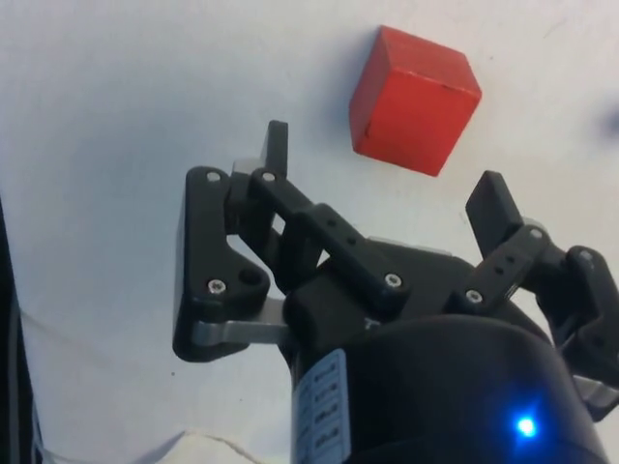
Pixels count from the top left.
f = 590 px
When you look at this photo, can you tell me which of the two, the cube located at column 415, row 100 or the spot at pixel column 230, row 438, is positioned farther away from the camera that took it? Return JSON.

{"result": "spot at pixel column 230, row 438"}

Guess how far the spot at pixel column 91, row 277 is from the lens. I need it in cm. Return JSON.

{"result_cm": 43.9}

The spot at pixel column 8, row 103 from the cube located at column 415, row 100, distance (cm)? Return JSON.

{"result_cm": 23.7}

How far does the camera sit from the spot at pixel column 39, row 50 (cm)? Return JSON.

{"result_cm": 32.7}

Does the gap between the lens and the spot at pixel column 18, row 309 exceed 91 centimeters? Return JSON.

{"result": false}

